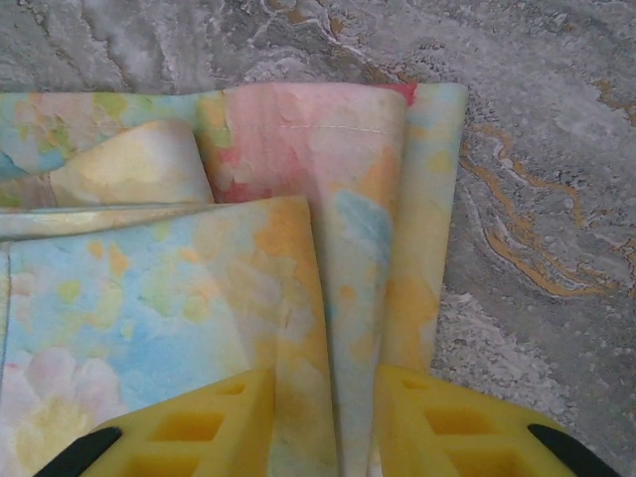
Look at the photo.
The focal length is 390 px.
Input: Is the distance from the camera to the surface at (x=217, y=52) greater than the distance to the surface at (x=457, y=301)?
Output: Yes.
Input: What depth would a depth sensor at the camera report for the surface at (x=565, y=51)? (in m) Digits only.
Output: 0.113
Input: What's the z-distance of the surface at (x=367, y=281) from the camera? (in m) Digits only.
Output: 0.101
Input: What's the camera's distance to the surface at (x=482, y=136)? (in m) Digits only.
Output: 0.117
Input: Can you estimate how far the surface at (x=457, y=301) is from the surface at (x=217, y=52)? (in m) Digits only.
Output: 0.118
